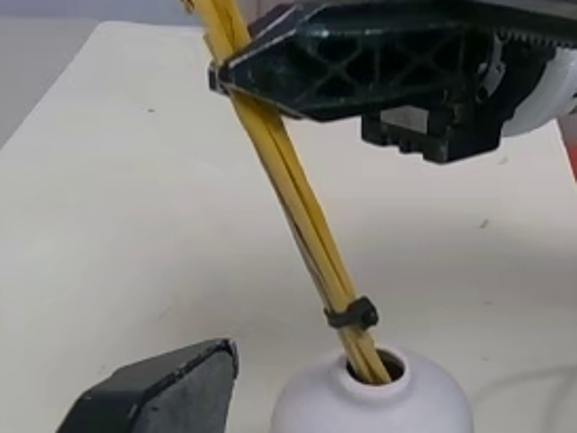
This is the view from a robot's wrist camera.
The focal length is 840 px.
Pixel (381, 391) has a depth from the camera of twenty-five centimetres.
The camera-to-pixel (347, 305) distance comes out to twenty-five centimetres.
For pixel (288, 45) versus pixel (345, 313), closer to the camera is pixel (288, 45).
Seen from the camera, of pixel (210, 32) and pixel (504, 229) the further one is pixel (504, 229).
